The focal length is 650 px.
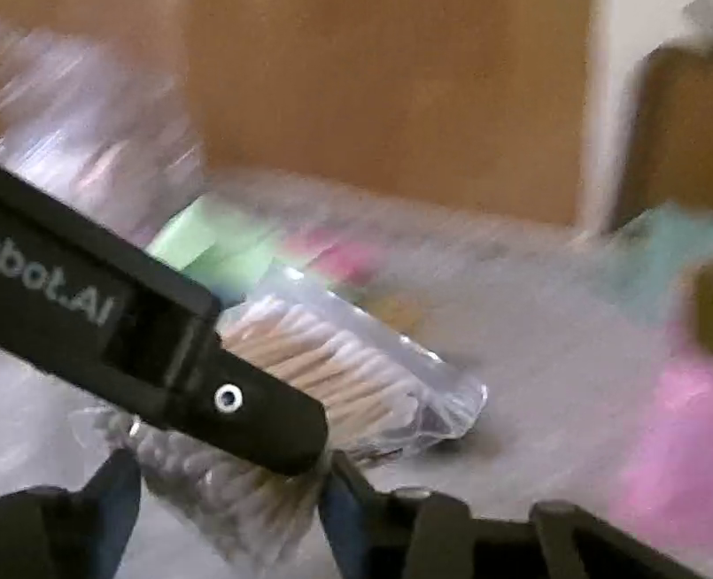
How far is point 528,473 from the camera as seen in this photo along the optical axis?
0.821 feet

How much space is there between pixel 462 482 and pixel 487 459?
0.02 m

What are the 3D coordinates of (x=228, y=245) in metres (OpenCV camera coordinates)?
(-0.069, -0.024, 0.354)

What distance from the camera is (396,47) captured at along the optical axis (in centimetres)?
57.7

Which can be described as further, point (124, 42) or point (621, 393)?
point (124, 42)

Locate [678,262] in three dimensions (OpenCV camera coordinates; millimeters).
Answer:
(270, -23, 499)

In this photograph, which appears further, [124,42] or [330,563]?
[124,42]

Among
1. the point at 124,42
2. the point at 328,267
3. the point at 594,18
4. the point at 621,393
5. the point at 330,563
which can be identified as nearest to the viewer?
the point at 330,563

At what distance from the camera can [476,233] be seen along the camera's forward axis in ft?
1.98

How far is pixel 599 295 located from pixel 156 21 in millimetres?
502

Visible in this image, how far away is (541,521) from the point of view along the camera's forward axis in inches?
3.41

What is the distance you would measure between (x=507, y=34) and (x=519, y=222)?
6.78 inches

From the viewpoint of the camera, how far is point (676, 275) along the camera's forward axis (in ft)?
1.64

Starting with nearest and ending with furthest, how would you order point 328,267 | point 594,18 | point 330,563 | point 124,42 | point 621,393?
1. point 330,563
2. point 621,393
3. point 328,267
4. point 594,18
5. point 124,42

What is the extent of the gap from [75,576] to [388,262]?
0.48 m

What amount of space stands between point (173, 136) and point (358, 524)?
566 mm

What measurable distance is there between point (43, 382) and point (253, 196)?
403mm

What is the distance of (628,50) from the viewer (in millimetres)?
534

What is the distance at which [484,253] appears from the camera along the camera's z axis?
1.969ft

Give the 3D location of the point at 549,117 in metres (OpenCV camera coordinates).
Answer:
(0.180, -0.154, 0.567)

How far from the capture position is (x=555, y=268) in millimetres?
584

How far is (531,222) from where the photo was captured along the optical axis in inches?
23.52

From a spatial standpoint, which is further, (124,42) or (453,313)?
(124,42)
